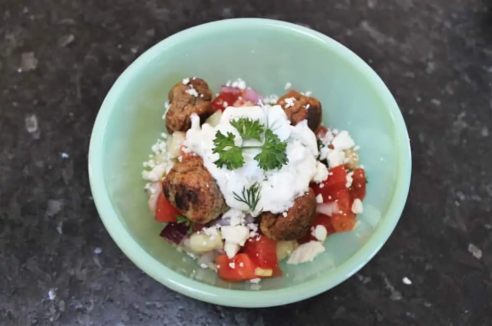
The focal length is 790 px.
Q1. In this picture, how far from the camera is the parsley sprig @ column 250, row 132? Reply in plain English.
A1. 0.453 m from the camera.

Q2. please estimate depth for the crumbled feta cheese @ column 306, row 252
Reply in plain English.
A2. Maybe 0.476 m.

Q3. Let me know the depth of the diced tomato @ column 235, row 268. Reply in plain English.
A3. About 0.461 m from the camera.

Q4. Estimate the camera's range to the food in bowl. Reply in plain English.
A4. Approximately 0.456 m.

